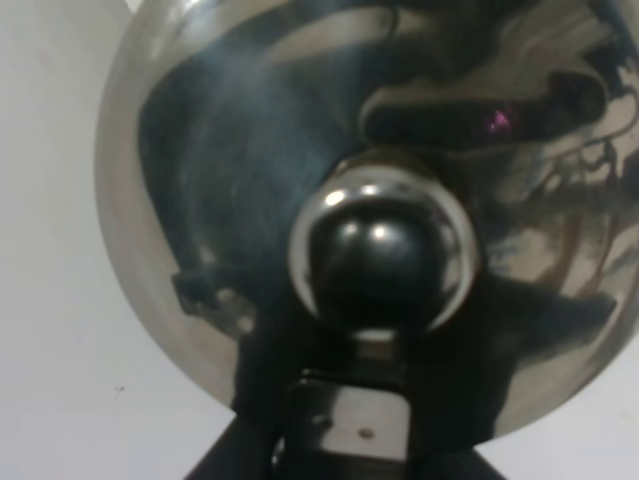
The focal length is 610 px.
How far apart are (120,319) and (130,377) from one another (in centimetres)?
2.9

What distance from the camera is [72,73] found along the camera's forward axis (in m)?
0.301

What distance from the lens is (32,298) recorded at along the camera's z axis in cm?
28.2

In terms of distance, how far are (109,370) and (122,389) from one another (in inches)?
0.45

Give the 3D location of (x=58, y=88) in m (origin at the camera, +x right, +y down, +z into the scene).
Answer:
(-0.126, -0.071, 0.297)

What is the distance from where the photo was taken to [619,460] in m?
0.308

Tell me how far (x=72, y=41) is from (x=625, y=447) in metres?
0.339

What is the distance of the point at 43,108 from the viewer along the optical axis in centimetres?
29.3

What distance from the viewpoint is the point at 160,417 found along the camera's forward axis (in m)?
0.307

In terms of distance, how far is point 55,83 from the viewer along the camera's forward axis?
0.296 m

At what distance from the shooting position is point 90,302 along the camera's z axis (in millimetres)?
295

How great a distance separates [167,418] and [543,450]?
0.195 metres

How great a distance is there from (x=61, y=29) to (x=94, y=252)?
0.110 meters

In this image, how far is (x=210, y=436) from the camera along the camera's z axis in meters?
0.319

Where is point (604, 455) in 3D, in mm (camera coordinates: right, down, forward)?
(145, 110, 309)

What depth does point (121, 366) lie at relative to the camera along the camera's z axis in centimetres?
30.0

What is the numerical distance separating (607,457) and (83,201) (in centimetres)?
29.0

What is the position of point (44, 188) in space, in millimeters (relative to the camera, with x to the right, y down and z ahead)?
(-129, -22, 289)
